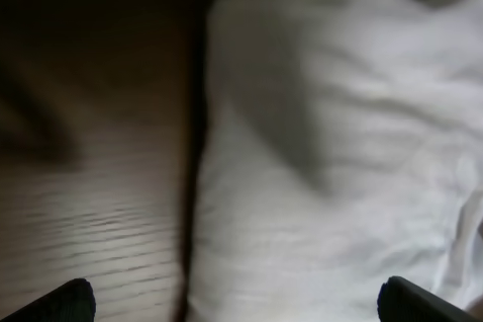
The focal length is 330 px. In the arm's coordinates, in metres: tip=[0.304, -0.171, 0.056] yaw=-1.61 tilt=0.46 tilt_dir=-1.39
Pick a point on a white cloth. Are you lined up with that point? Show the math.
White cloth: at (378, 91)
Going straight down, the gripper lands at: (173, 205)
Offset right in the picture ≈ 0.085 m
Offset up in the picture ≈ 0.051 m
Picture right, in the arm's axes = (cos(yaw), sin(yaw)) = (cos(-1.61), sin(-1.61)) = (-0.039, -0.999)
Picture up, in the arm's axes = (-sin(yaw), cos(yaw)) = (0.999, -0.039)
Move = offset right · picture right + offset up · picture up = 0.085 · (-0.039, -0.999) + 0.051 · (0.999, -0.039) = (0.048, -0.087) m
New position = tip + move = (0.304, -0.171) + (0.048, -0.087) = (0.352, -0.258) m
Distance to move = √(0.048² + (-0.087)²) = 0.099 m
Lined up (within 0.02 m)? 0.099 ≥ 0.02, so no
